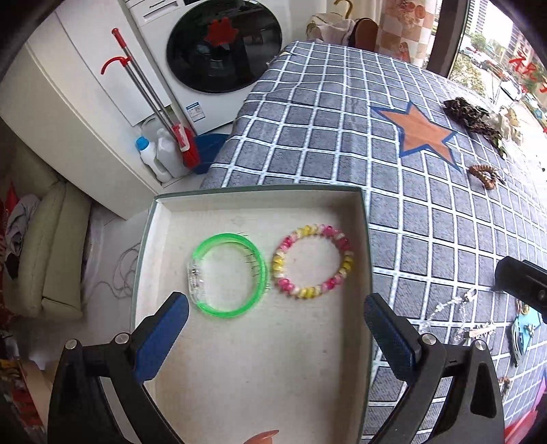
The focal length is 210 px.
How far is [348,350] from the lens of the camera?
155 millimetres

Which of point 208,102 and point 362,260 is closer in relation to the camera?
point 362,260

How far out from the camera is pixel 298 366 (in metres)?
0.156

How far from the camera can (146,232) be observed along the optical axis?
0.622 ft

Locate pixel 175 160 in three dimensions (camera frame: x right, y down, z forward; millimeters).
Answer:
(-468, -343, 865)

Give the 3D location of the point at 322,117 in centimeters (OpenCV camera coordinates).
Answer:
(6.5, -16.1, 25.7)

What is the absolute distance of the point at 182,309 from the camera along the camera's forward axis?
9.7 centimetres

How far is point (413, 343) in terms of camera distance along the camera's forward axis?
0.061 m

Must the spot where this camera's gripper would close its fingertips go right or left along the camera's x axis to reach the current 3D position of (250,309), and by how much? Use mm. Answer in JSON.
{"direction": "left", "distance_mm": 22}

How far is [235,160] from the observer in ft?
0.787

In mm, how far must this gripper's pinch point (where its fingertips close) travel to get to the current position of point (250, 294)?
61

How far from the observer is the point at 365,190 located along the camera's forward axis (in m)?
0.210

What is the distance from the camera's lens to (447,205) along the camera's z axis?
191mm

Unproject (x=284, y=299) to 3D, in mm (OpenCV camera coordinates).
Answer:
(8, 58, 179)

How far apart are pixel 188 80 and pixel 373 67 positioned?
2.557ft

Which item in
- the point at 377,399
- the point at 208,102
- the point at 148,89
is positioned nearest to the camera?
the point at 377,399

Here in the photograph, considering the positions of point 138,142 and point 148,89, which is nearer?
point 148,89

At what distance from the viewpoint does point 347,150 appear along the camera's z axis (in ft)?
0.756

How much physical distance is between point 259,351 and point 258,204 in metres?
0.139

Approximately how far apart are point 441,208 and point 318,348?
205mm

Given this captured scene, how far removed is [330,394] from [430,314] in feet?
0.404

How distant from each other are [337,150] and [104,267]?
1.222 metres

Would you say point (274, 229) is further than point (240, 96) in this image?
No

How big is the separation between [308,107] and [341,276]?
239 millimetres

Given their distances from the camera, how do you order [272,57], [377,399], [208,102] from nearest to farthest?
[377,399] < [272,57] < [208,102]

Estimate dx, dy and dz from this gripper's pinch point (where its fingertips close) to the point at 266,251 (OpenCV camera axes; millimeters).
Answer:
(-8, -18, 65)

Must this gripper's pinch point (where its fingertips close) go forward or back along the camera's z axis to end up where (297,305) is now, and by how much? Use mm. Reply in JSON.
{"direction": "forward", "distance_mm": 45}
